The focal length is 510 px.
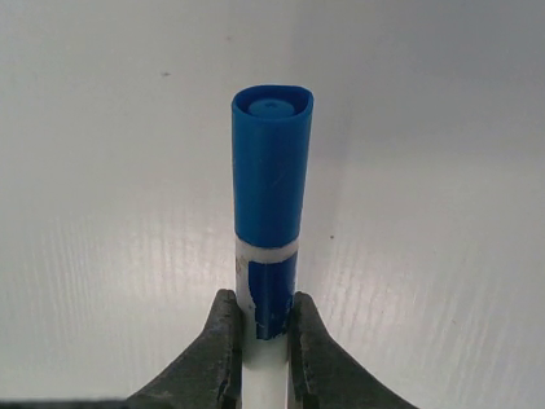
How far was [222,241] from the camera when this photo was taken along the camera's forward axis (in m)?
0.201

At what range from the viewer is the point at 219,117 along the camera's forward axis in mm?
182

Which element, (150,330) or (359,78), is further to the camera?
(150,330)

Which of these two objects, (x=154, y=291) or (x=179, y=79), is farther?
(x=154, y=291)

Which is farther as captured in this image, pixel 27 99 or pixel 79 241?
pixel 79 241

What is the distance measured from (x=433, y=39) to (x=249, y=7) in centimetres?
5.9

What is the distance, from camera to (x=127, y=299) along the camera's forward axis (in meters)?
0.221

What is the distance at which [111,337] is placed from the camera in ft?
0.760

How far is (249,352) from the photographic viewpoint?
135 mm

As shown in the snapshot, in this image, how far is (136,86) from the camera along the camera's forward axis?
0.603ft

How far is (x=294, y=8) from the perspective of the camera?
0.539 ft

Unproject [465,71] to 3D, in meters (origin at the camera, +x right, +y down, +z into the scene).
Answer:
(0.061, -0.042, 0.161)

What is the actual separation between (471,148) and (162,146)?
0.110 meters

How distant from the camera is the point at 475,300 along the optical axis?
0.623ft

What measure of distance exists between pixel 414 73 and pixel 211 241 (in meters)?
0.097

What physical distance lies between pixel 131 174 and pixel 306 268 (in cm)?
7.7

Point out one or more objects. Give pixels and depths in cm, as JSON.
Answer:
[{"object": "blue-capped pen", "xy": [272, 177], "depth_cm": 10.1}]

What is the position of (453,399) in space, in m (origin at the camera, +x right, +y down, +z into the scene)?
(0.077, 0.083, 0.209)
